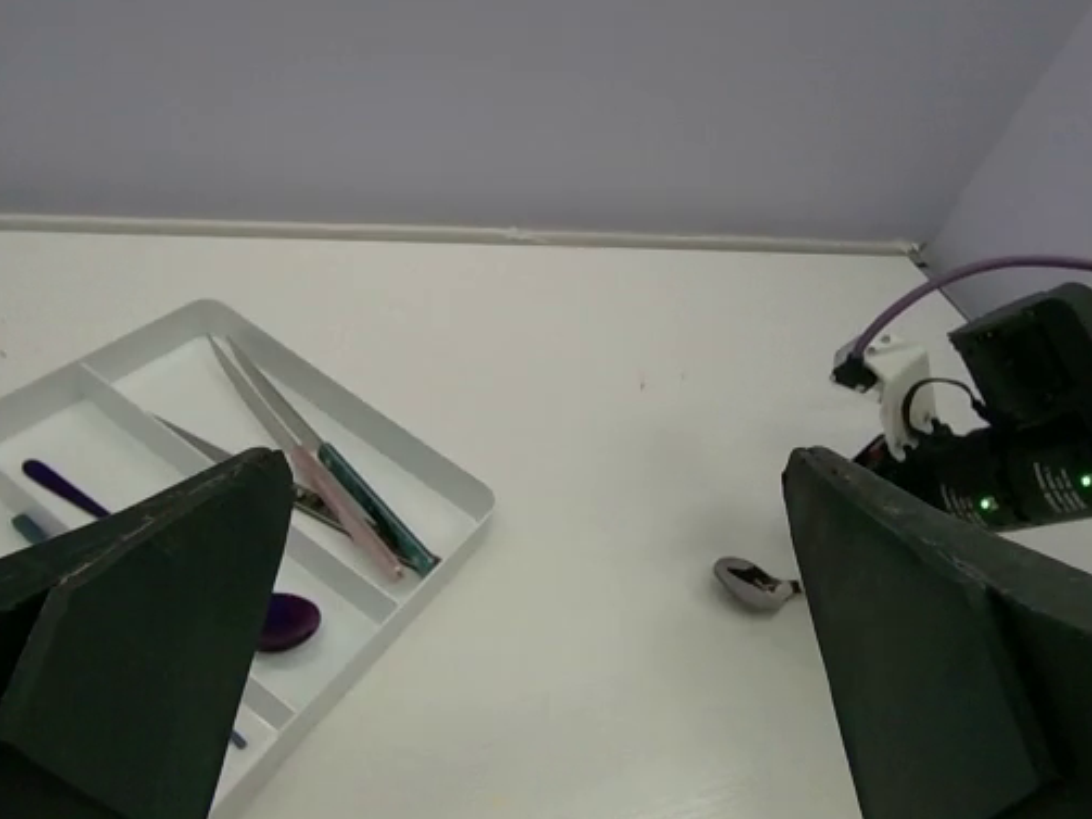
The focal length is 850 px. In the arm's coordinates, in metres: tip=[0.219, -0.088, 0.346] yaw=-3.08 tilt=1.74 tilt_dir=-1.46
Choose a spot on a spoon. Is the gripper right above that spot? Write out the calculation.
Spoon: pixel (750, 583)
Going straight down, the gripper lands: below the image
Error right in the image ≈ 0.218 m
Error up in the image ≈ 0.230 m
Image right, in the arm's axes = (cos(yaw), sin(yaw)) = (cos(-3.08), sin(-3.08)) = (-0.998, -0.062)
Image up, in the arm's axes = (-sin(yaw), cos(yaw)) = (0.062, -0.998)
Move = error right * image right + error up * image up = 0.218 * (-0.998, -0.062) + 0.230 * (0.062, -0.998) = (-0.203, -0.243) m
Target = tip + move = (0.219, -0.088) + (-0.203, -0.243) = (0.016, -0.331) m
Distance to move = sqrt((-0.203)^2 + (-0.243)^2) = 0.317 m
Lined up (within 0.02 m)? 0.317 >= 0.02, so no
